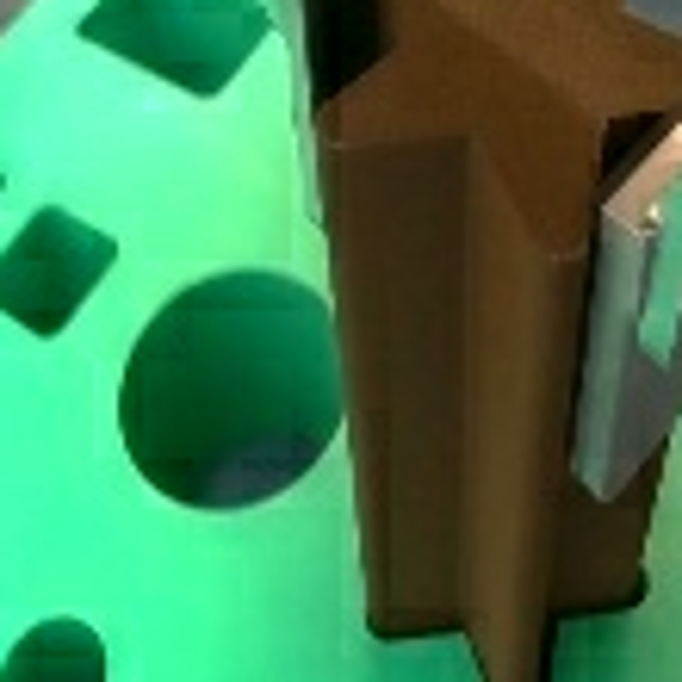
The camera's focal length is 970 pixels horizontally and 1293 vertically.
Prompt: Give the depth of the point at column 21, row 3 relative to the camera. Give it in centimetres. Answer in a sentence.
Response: From where the picture was taken, the point at column 21, row 3 is about 39.6 centimetres away.

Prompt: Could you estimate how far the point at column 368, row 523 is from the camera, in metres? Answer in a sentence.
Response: The z-distance from the camera to the point at column 368, row 523 is 0.164 metres.

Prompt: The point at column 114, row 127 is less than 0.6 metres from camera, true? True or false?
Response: true

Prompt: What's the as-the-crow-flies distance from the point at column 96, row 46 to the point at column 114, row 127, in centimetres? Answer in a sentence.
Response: distance from the point at column 96, row 46 to the point at column 114, row 127 is roughly 4.2 centimetres

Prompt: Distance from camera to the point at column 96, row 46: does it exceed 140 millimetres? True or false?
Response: true

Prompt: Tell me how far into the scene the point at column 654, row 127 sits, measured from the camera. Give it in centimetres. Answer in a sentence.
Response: The depth of the point at column 654, row 127 is 11.9 centimetres.

